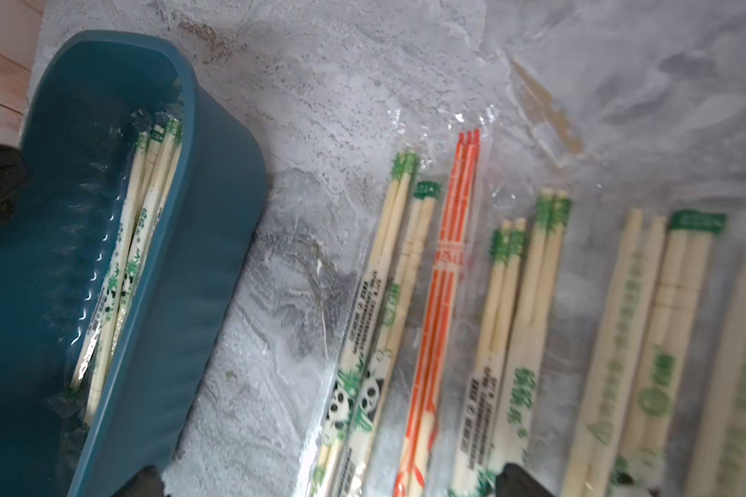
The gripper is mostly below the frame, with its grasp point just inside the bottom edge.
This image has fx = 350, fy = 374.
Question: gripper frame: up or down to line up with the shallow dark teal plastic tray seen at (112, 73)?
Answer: The gripper should go up.

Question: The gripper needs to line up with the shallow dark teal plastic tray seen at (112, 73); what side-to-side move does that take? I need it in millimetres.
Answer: Just about 139 mm to the left.

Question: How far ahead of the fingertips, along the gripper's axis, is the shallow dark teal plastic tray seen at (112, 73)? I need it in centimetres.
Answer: That'd be 18.4 cm.

